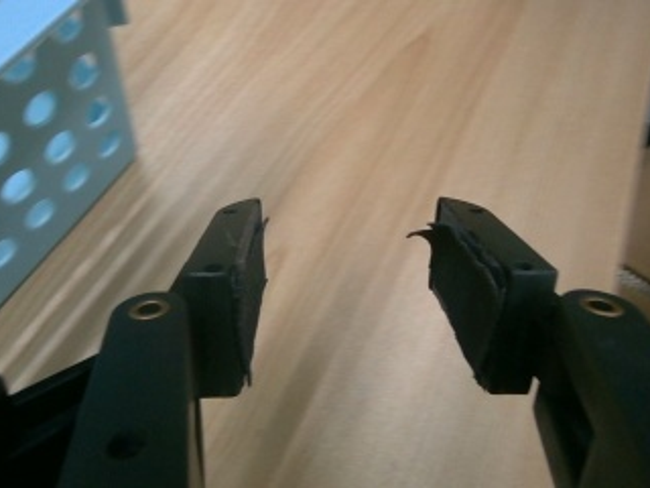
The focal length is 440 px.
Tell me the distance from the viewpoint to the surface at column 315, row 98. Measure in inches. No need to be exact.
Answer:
That's 8 in.
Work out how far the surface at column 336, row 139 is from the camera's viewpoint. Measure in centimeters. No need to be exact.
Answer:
The depth is 18 cm.
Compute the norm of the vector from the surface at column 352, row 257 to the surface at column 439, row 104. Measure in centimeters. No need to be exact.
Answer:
Straight line: 9 cm.
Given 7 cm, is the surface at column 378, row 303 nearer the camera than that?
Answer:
no
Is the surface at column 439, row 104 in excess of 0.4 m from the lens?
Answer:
no
